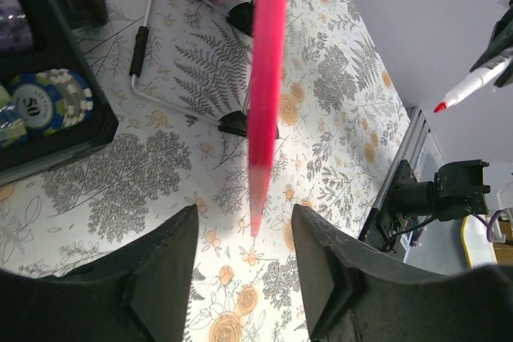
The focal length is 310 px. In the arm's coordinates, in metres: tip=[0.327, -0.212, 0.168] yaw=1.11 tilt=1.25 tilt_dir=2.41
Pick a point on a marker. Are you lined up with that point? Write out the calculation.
Marker: pixel (479, 78)
Spot straight below the gripper: (134, 234)
Offset right in the picture ~ 0.099 m
Offset up in the picture ~ 0.076 m
Picture right, in the arm's axes = (cos(yaw), sin(yaw)) = (cos(1.11), sin(1.11)) = (0.445, 0.896)
Picture up, in the arm's axes = (-sin(yaw), cos(yaw)) = (-0.896, 0.445)
Move = offset right * picture right + offset up * picture up = 0.099 * (0.445, 0.896) + 0.076 * (-0.896, 0.445) = (-0.024, 0.123) m
New position = tip + move = (0.327, -0.212) + (-0.024, 0.123) = (0.303, -0.089) m
Distance to move = sqrt((-0.024)**2 + 0.123**2) = 0.125 m
Lined up (within 0.02 m)? 0.125 >= 0.02, so no
